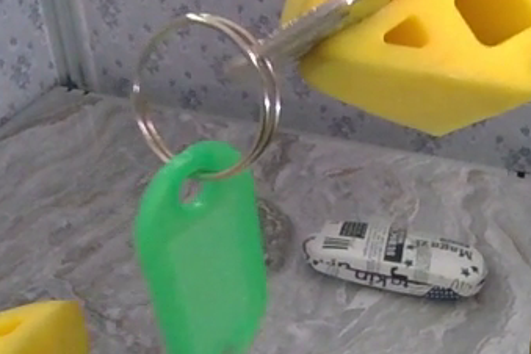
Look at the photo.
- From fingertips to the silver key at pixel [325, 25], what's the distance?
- 0.047m.
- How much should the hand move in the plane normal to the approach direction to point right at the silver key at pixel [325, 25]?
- Right 0.002m; up 0.044m.
